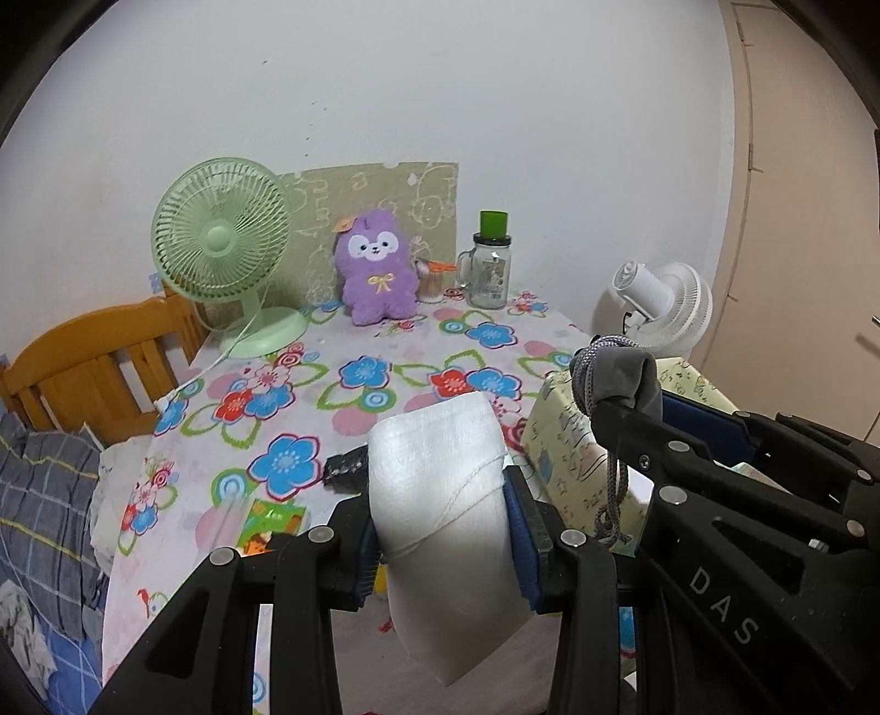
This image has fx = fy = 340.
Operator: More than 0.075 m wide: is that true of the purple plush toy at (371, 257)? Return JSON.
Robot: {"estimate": true}
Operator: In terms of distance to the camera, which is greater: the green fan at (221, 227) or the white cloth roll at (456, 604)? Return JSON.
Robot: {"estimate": "green fan"}
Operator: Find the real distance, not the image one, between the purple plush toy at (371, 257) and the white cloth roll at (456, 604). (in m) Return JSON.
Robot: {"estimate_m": 0.569}
